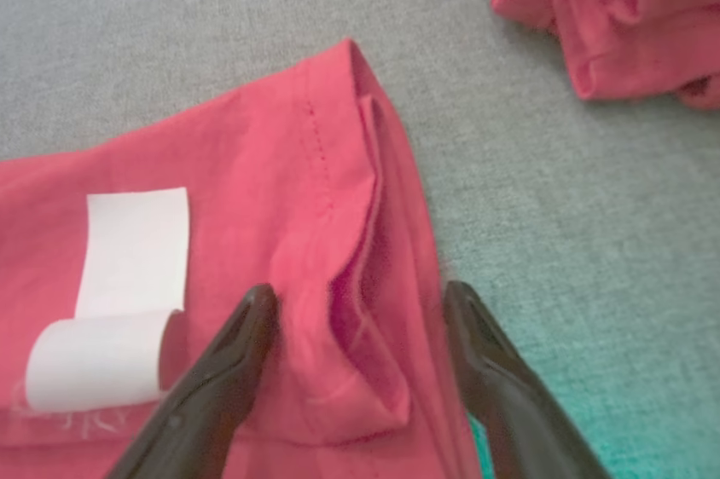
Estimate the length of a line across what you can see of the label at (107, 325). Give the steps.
Physical size ≈ 5.9 cm
Edge pixels: (86, 410), (141, 192)
Size in the image = sqrt((141 - 86)^2 + (410 - 192)^2) = 225 px
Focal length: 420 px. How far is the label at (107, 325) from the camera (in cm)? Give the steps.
Distance from the camera = focal length * physical size / size in the image = 420 * 5.9 / 225 = 11.0 cm
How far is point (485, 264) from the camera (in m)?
0.101
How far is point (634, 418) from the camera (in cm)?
8.6
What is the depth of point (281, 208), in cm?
11.0
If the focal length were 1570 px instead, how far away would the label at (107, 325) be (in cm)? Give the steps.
Distance from the camera = focal length * physical size / size in the image = 1570 * 5.9 / 225 = 41.2 cm
